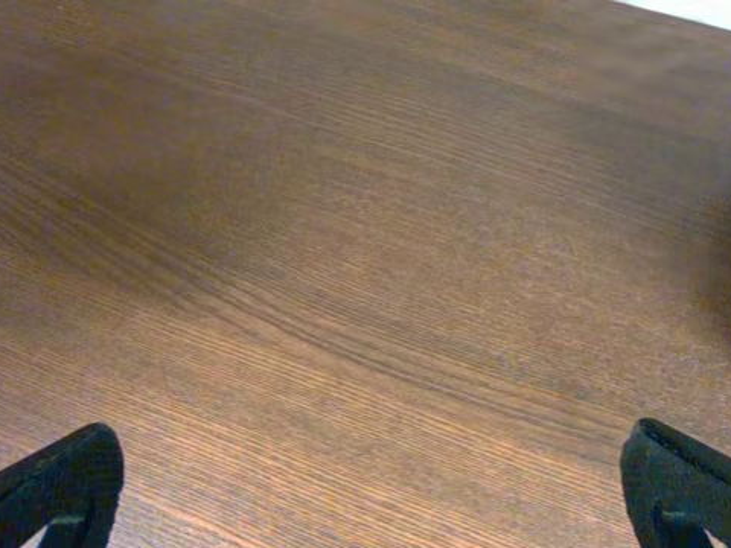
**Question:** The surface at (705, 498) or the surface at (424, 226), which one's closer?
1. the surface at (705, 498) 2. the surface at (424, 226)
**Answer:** 1

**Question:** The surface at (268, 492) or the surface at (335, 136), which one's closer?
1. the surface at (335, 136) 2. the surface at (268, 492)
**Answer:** 2

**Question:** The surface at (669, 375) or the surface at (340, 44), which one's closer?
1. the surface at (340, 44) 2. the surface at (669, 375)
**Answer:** 2

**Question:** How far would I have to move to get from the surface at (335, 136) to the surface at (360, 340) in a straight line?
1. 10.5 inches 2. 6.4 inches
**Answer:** 2

